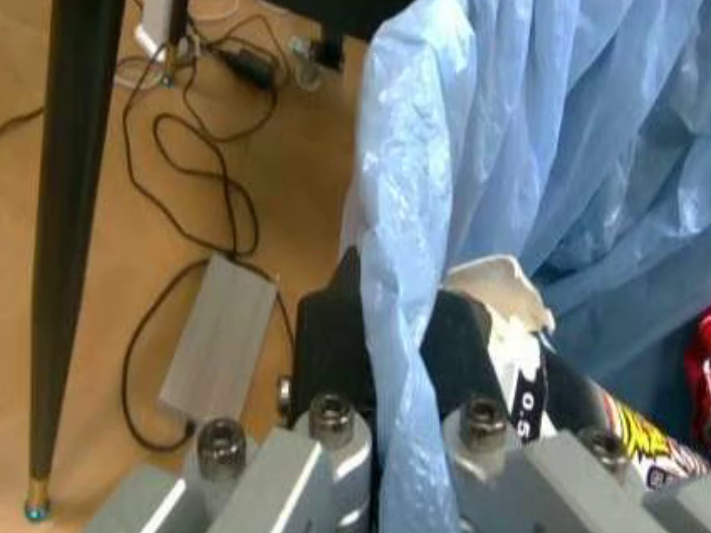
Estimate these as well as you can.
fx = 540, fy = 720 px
measured depth of the spot at (x=257, y=225) ... 1.11 meters.
range to the spot at (x=237, y=191) ... 1.13 meters.
the spot at (x=134, y=141) z-depth ... 1.09 meters.
the spot at (x=101, y=354) range from camera ... 0.87 meters.
additional distance the spot at (x=289, y=116) beyond the spot at (x=83, y=15) ... 0.94 meters.
the spot at (x=245, y=17) camera depth ... 1.36 meters.
